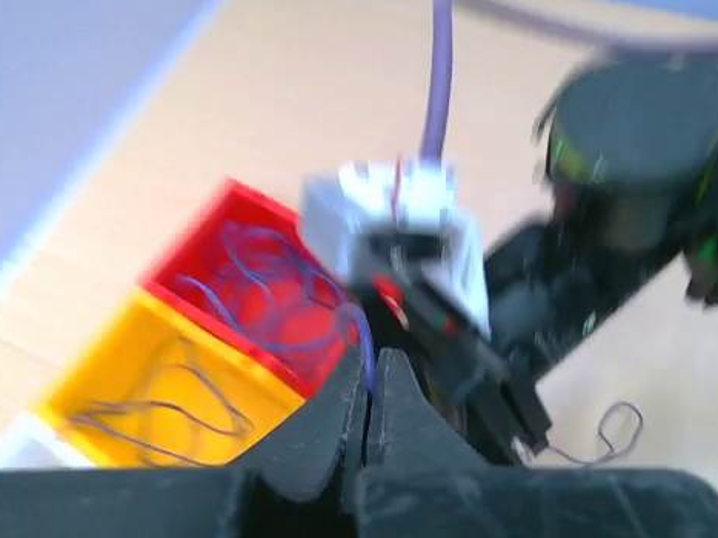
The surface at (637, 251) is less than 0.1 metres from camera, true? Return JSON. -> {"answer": false}
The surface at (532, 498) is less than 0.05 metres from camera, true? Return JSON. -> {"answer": true}
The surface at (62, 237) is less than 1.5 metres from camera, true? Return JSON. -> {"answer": true}
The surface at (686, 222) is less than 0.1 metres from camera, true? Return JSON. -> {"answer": false}
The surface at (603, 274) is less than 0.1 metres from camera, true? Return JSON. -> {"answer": false}
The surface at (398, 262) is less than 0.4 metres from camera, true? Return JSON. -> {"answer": true}
